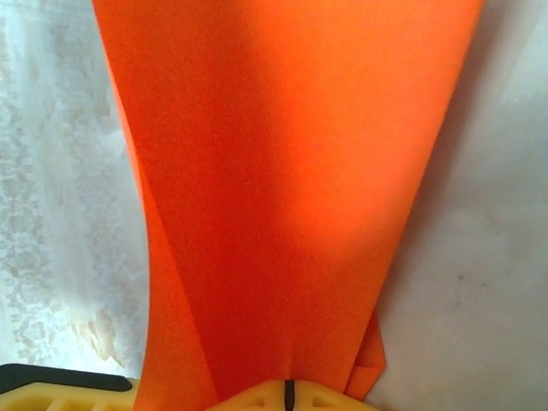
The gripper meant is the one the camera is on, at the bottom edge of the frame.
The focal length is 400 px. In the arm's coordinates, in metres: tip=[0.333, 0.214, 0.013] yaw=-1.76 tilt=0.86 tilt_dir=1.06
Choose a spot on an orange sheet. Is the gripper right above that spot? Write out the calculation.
Orange sheet: pixel (283, 120)
Going straight down, the gripper lands at: (302, 397)
Offset right in the image ≈ 0.003 m
Offset up in the image ≈ 0.062 m
Image right, in the arm's axes = (cos(yaw), sin(yaw)) = (cos(-1.76), sin(-1.76)) = (-0.188, -0.982)
Image up, in the arm's axes = (-sin(yaw), cos(yaw)) = (0.982, -0.188)
Move = offset right * image right + offset up * image up = 0.003 * (-0.188, -0.982) + 0.062 * (0.982, -0.188) = (0.060, -0.015) m
New position = tip + move = (0.333, 0.214) + (0.060, -0.015) = (0.393, 0.199) m
Distance to move = sqrt(0.060^2 + (-0.015)^2) = 0.062 m
Lined up (within 0.02 m)? 0.062 >= 0.02, so no
